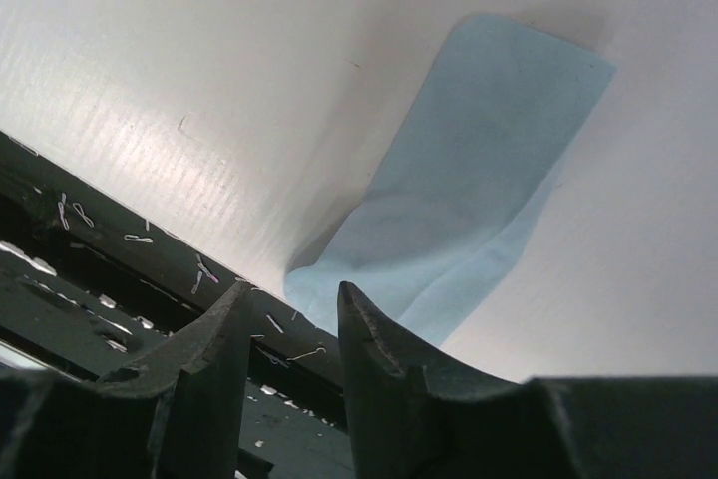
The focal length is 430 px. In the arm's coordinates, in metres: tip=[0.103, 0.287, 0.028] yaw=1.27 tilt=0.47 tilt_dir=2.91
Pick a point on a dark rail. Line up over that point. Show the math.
Dark rail: at (22, 249)
Spot straight below the gripper: (295, 258)
Gap right in the picture ≈ -0.110 m
Gap up in the picture ≈ 0.003 m
Picture right, in the arm's axes = (cos(yaw), sin(yaw)) = (cos(1.27), sin(1.27)) = (0.296, 0.955)
Picture up, in the arm's axes = (-sin(yaw), cos(yaw)) = (-0.955, 0.296)
Move = gap right × picture right + gap up × picture up = -0.110 × (0.296, 0.955) + 0.003 × (-0.955, 0.296) = (-0.035, -0.104) m
Target = tip + move = (0.103, 0.287) + (-0.035, -0.104) = (0.068, 0.183) m
Length of the move = √((-0.035)² + (-0.104)²) = 0.110 m
Lined up to begin with (within 0.02 m)? 0.110 ≥ 0.02, so no
